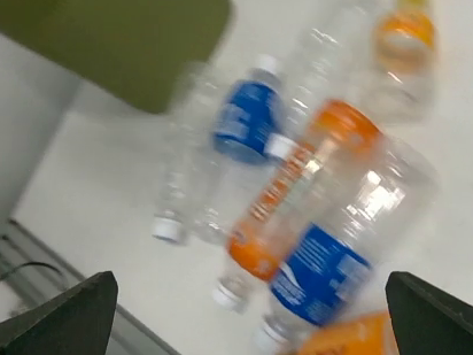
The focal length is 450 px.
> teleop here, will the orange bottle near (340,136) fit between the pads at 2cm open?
No
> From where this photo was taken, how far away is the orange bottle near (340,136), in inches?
I'd say 15.6in.
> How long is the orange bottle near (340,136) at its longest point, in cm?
About 23.5cm, I think.
